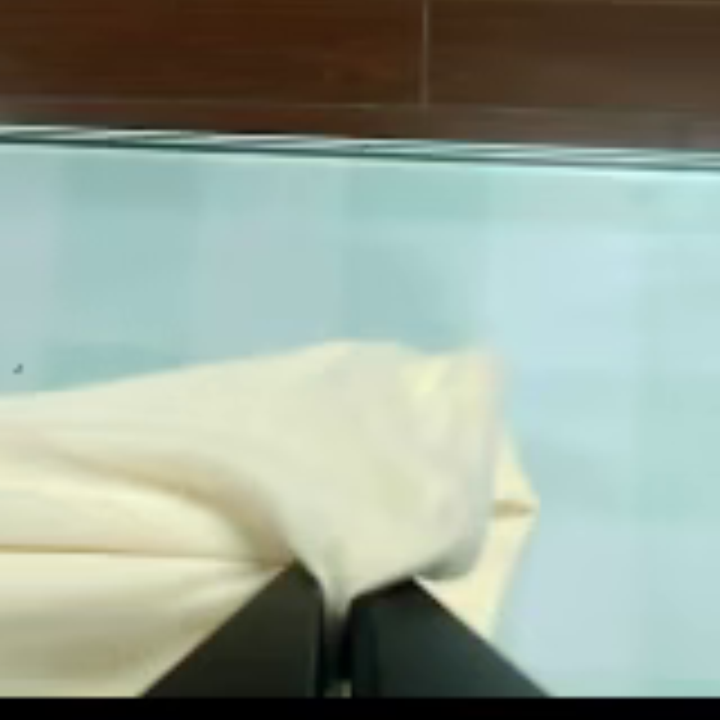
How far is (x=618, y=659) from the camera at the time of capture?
0.842 ft

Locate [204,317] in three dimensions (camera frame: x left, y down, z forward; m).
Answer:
(0.041, -0.011, 0.275)

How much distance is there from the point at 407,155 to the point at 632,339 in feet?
0.262

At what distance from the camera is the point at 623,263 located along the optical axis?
28.0cm

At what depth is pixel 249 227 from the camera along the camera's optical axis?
0.922ft

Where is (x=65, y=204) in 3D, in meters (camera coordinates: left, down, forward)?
(0.081, -0.043, 0.281)

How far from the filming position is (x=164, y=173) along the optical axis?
284 millimetres

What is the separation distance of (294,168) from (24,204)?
7.5 centimetres

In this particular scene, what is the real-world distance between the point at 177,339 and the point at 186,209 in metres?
0.037

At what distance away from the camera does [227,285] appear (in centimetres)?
27.7

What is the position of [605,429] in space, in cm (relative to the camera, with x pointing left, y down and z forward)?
(-6.4, 1.8, 26.9)

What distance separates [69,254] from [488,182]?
0.116 metres

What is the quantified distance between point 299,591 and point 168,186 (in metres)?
0.150

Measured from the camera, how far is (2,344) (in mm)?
272

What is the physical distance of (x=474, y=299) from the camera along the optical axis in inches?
10.92

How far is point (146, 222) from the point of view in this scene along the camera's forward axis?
28.1cm

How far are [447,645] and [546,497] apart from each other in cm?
12.4

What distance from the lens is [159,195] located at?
283 millimetres
